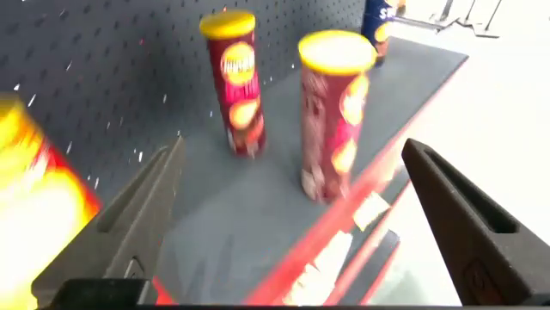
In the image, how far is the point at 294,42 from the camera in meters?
0.64

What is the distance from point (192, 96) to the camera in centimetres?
50.0

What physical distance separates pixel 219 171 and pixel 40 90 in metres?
0.25

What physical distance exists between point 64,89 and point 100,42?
0.08 m

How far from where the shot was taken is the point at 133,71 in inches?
16.19

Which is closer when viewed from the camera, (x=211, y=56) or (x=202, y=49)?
(x=211, y=56)

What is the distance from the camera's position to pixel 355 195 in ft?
1.27

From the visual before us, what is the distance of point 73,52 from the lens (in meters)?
0.35

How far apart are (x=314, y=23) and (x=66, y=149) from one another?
1.868 ft

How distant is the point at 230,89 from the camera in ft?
1.28

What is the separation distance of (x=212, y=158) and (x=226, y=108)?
0.10 meters

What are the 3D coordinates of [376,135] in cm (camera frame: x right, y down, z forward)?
(17.5, -4.5, 47.6)

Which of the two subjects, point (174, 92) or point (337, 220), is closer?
point (337, 220)

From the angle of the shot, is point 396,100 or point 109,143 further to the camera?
point 396,100

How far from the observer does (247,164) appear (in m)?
0.45

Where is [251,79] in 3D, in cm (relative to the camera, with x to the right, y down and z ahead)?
(-3.3, -11.5, 39.0)

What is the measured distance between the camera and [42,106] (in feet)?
1.15

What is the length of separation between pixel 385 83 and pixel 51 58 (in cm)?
58.0

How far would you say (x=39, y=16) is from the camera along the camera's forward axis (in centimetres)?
31.7

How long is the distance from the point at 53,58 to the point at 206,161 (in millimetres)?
237

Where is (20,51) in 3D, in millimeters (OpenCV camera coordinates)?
(-291, -127, 317)
